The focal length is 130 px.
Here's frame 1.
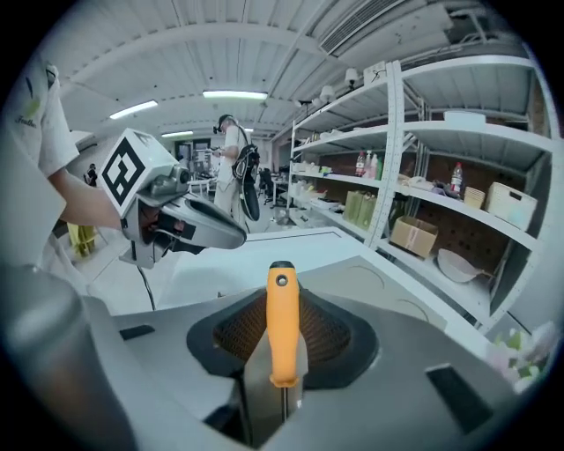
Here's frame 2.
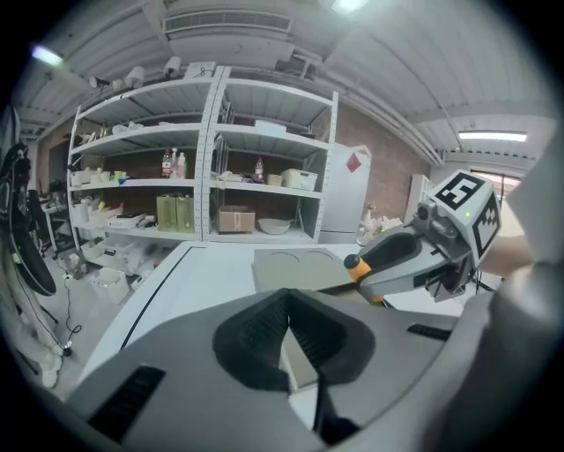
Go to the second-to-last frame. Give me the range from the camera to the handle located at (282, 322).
It's 93 mm away.
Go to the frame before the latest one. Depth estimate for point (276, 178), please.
Looks like 3749 mm.
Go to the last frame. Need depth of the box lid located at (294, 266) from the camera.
Roughly 303 mm from the viewpoint.
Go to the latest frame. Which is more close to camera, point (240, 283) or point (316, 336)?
point (316, 336)
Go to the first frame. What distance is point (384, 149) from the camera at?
About 1169 mm.
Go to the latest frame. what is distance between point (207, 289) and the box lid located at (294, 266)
202 mm or so.
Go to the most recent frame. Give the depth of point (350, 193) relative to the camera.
About 1234 mm.
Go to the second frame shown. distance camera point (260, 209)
Roughly 1610 mm.
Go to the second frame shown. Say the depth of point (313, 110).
About 1056 mm from the camera.
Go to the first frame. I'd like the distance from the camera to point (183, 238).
Maybe 127 mm.
